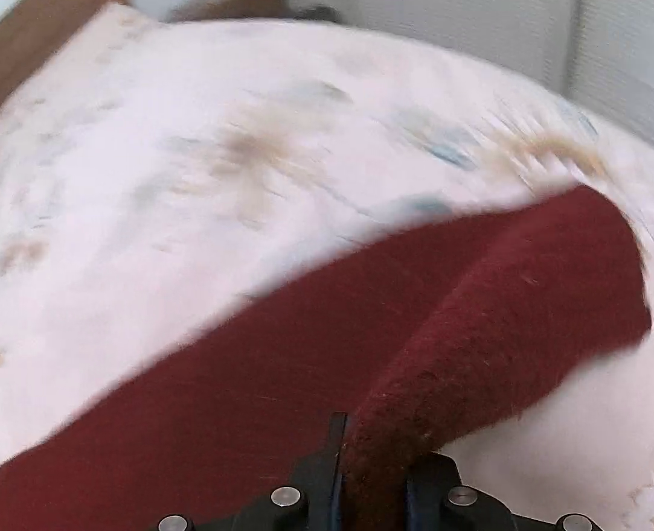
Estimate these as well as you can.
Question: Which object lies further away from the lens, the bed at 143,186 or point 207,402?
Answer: The bed at 143,186

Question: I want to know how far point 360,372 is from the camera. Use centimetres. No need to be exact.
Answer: Around 14 centimetres

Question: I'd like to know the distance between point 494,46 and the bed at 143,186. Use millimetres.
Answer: Around 881 millimetres

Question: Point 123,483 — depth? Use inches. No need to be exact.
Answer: Around 6 inches

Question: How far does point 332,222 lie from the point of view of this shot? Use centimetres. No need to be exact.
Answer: Around 21 centimetres

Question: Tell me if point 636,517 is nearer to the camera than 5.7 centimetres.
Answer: No

